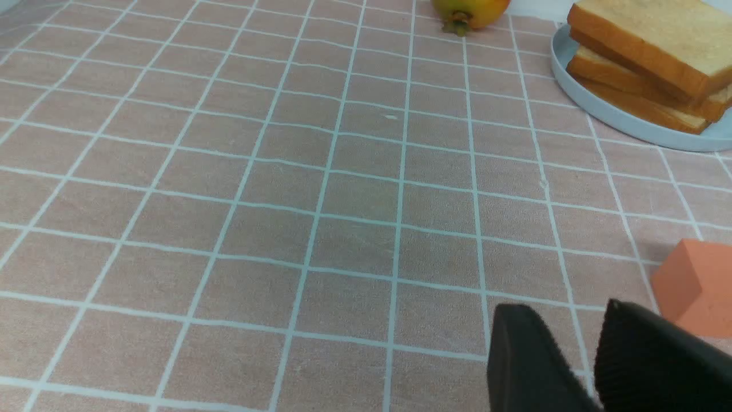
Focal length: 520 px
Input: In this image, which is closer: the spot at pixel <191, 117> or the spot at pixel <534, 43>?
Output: The spot at pixel <191, 117>.
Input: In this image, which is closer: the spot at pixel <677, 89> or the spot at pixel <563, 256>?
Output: The spot at pixel <563, 256>.
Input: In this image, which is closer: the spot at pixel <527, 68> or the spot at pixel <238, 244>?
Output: The spot at pixel <238, 244>.
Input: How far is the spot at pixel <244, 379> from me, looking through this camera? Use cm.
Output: Approx. 23 cm.
